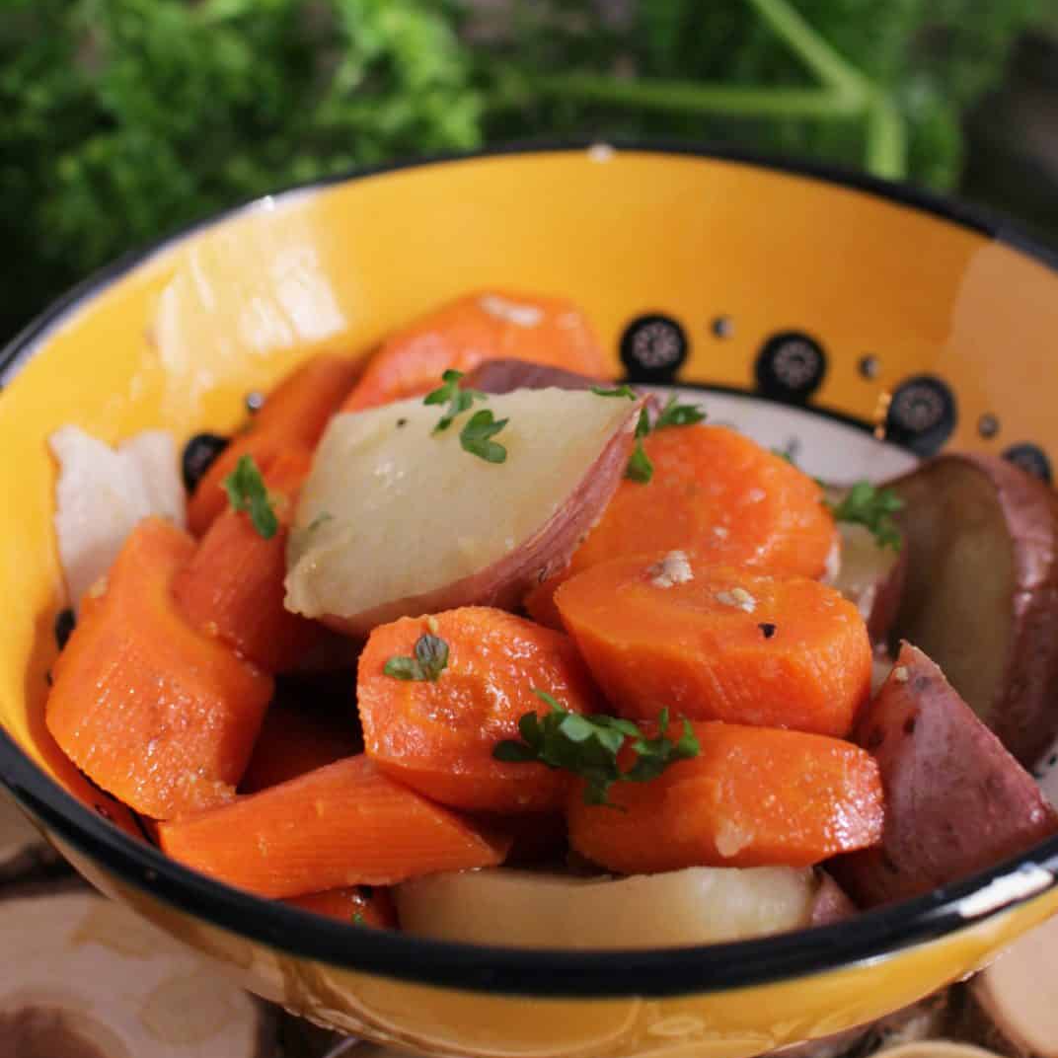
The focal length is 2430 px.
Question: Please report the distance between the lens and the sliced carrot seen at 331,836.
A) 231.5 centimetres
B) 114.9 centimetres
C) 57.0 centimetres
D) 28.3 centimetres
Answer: D

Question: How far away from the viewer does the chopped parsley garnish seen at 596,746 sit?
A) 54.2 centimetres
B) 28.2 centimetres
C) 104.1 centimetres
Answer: B

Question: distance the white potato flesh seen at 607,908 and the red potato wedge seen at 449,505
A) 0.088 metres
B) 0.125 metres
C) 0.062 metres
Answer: C

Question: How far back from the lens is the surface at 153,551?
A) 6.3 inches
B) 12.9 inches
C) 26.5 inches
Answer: B

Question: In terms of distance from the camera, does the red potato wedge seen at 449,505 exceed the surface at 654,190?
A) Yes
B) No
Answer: B

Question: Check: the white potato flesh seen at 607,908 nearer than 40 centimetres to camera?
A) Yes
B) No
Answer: A

